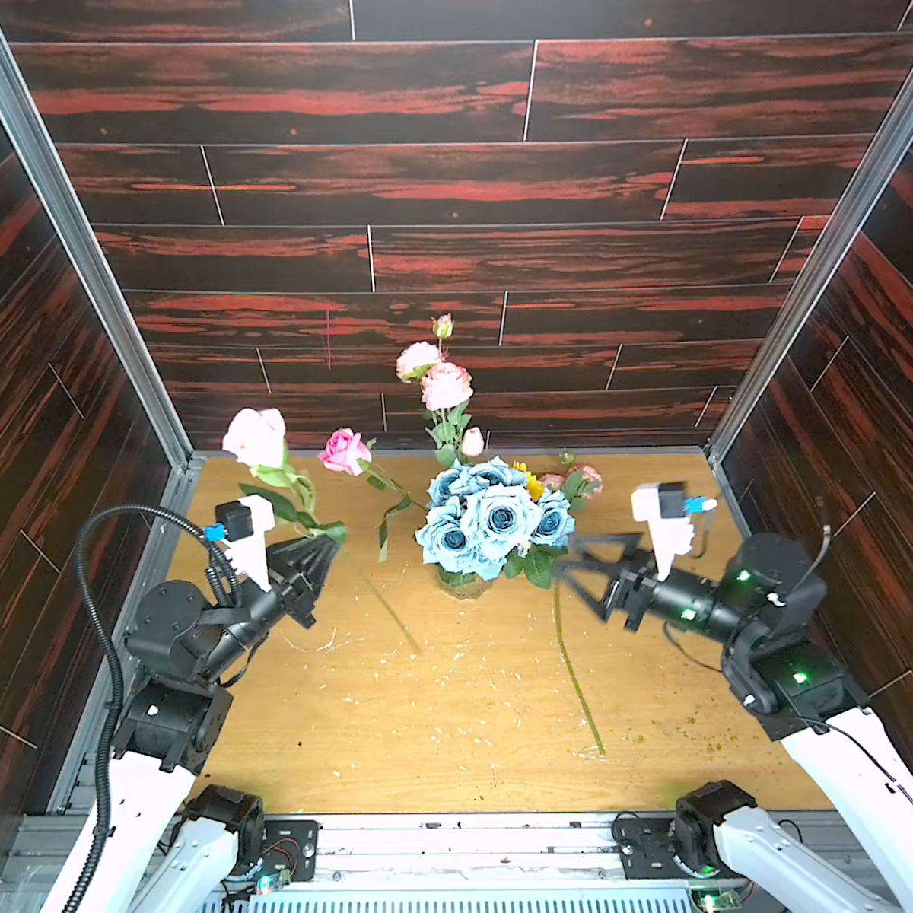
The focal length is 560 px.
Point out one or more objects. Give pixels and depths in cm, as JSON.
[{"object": "pale pink flower stem", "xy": [579, 484], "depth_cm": 108.6}]
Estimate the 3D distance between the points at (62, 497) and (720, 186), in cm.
109.9
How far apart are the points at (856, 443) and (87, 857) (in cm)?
107.9
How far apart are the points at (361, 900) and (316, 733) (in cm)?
37.7
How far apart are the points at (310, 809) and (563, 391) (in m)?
0.860
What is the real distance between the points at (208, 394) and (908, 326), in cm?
116.1
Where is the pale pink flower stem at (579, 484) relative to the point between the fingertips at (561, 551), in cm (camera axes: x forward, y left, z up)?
46.5, -15.2, 9.4
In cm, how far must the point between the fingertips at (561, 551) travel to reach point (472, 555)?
10.4
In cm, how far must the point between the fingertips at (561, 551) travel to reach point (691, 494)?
14.7
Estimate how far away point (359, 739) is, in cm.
85.3
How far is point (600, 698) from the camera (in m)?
0.886
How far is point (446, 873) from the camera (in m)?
0.733
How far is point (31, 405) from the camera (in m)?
0.794
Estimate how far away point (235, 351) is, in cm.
103.9
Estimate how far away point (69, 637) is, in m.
0.879
